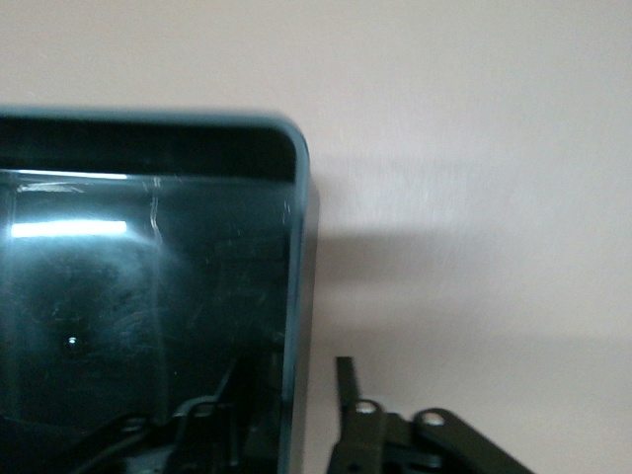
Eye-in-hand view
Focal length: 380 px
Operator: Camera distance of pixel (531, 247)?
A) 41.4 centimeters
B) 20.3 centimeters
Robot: B) 20.3 centimeters
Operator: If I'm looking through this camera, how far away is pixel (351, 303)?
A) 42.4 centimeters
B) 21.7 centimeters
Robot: B) 21.7 centimeters
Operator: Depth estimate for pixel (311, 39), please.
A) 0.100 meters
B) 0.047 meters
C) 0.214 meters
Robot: C) 0.214 meters
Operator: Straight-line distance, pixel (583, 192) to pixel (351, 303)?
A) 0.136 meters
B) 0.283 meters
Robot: A) 0.136 meters
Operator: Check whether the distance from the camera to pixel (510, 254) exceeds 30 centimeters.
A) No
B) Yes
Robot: A) No
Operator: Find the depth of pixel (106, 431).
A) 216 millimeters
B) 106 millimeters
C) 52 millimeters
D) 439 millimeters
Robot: B) 106 millimeters
